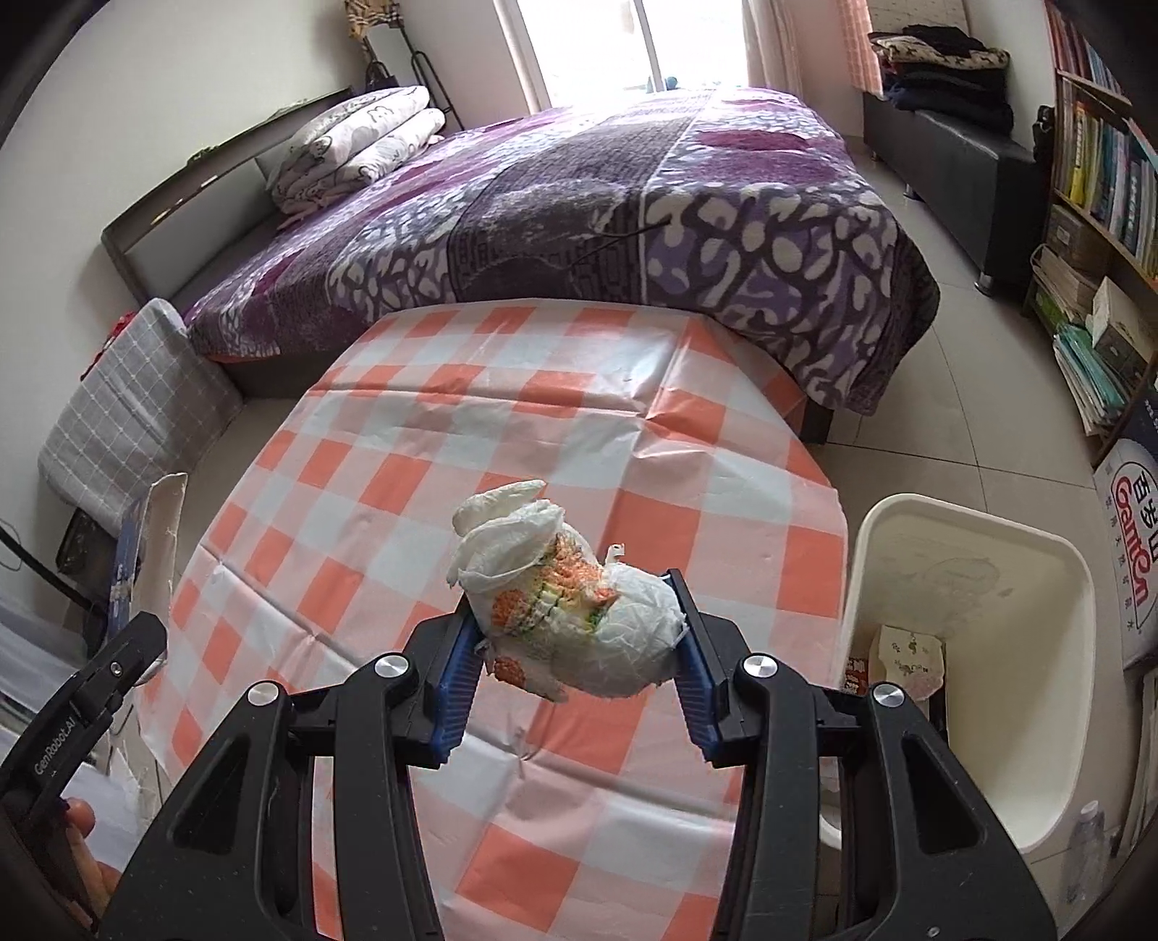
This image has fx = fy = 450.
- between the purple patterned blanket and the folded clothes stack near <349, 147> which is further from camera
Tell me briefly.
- The farther one is the folded clothes stack.
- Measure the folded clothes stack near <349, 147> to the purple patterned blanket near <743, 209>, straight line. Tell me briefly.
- 157.9 centimetres
